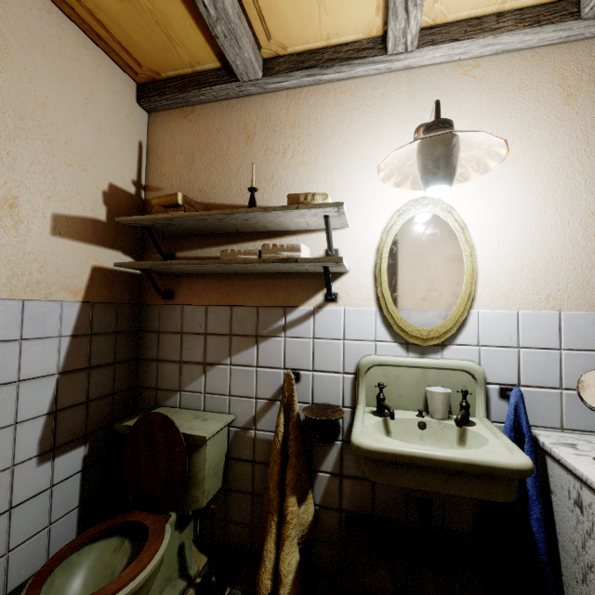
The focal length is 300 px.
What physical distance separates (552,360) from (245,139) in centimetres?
207

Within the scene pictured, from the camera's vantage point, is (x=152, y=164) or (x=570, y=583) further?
(x=152, y=164)

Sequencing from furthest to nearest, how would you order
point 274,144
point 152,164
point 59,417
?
point 152,164
point 274,144
point 59,417

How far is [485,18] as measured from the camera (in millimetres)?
1474

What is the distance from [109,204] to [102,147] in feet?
1.05

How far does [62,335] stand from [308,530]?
164 cm

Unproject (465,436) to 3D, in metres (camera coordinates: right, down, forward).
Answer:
(0.74, 0.61, 1.31)

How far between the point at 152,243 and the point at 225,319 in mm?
649

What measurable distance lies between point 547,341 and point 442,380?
0.52m

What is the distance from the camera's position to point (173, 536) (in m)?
1.54

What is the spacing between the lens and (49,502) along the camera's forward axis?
147cm

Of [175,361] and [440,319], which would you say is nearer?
[440,319]

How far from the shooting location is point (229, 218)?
5.12 ft

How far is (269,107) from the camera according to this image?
1.86 metres

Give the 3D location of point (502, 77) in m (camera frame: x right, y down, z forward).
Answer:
(1.06, -1.14, 1.54)

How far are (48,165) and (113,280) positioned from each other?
0.66m

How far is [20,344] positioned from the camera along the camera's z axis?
4.41 feet

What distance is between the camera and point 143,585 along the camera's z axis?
3.95ft

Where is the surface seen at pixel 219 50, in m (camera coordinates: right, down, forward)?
(-0.45, -1.42, 1.71)

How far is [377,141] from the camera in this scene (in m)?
1.68

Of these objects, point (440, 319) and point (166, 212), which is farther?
point (166, 212)

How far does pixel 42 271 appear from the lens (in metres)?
1.43

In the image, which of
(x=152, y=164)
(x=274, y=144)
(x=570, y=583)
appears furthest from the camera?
(x=152, y=164)
